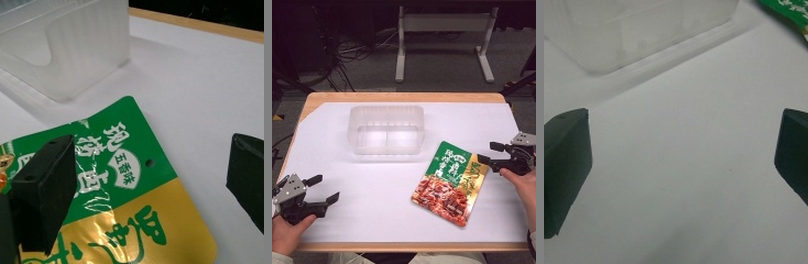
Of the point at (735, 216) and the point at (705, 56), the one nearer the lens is the point at (735, 216).
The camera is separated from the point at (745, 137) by 19.8 cm.
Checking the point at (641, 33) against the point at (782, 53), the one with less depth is the point at (641, 33).
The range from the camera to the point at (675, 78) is 24.5 cm.
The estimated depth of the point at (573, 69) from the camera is 24.5 cm.
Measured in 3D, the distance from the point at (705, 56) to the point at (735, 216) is 17.7 cm.
